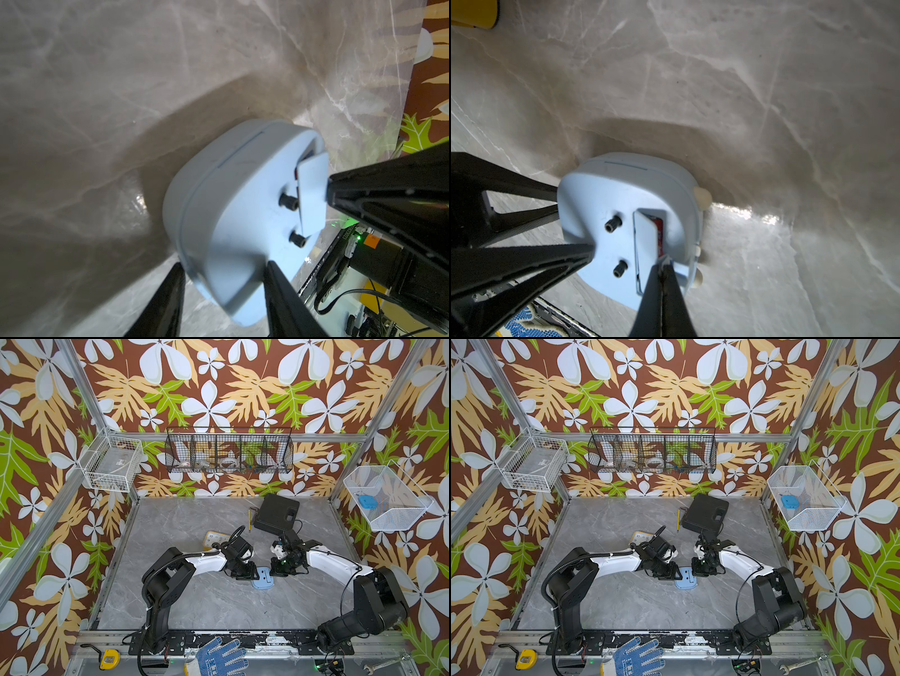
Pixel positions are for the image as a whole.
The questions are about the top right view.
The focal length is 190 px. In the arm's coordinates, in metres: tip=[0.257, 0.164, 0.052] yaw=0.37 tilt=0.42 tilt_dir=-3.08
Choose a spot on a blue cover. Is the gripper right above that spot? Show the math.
Blue cover: at (646, 242)
Where the gripper would land: (667, 262)
Gap right in the image ~ -0.012 m
Gap up in the image ~ 0.011 m
Image right, in the arm's axes = (cos(yaw), sin(yaw)) = (cos(0.37), sin(0.37)) = (0.932, 0.362)
Image up, in the arm's axes = (-sin(yaw), cos(yaw)) = (-0.362, 0.932)
Move = gap right * image right + gap up * image up = -0.012 * (0.932, 0.362) + 0.011 * (-0.362, 0.932) = (-0.015, 0.006) m
New position = tip + move = (0.257, 0.164) + (-0.015, 0.006) = (0.242, 0.170) m
Distance to move = sqrt((-0.015)**2 + 0.006**2) = 0.016 m
Lined up (within 0.02 m)? 0.016 < 0.02, so yes
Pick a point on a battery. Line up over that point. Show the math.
Battery: at (660, 231)
Where the gripper would land: (667, 262)
Gap right in the image ~ -0.004 m
Gap up in the image ~ 0.019 m
Image right, in the arm's axes = (cos(yaw), sin(yaw)) = (cos(0.37), sin(0.37)) = (0.932, 0.362)
Image up, in the arm's axes = (-sin(yaw), cos(yaw)) = (-0.362, 0.932)
Move = gap right * image right + gap up * image up = -0.004 * (0.932, 0.362) + 0.019 * (-0.362, 0.932) = (-0.011, 0.016) m
New position = tip + move = (0.257, 0.164) + (-0.011, 0.016) = (0.246, 0.180) m
Distance to move = sqrt((-0.011)**2 + 0.016**2) = 0.019 m
Lined up before moving (within 0.02 m)? 0.019 < 0.02, so yes
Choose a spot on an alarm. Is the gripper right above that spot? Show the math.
Alarm: at (626, 189)
Where the gripper would land: (667, 262)
Gap right in the image ~ -0.023 m
Gap up in the image ~ 0.037 m
Image right, in the arm's axes = (cos(yaw), sin(yaw)) = (cos(0.37), sin(0.37)) = (0.932, 0.362)
Image up, in the arm's axes = (-sin(yaw), cos(yaw)) = (-0.362, 0.932)
Move = gap right * image right + gap up * image up = -0.023 * (0.932, 0.362) + 0.037 * (-0.362, 0.932) = (-0.035, 0.026) m
New position = tip + move = (0.257, 0.164) + (-0.035, 0.026) = (0.222, 0.190) m
Distance to move = sqrt((-0.035)**2 + 0.026**2) = 0.044 m
Lined up (within 0.02 m)? 0.044 >= 0.02, so no
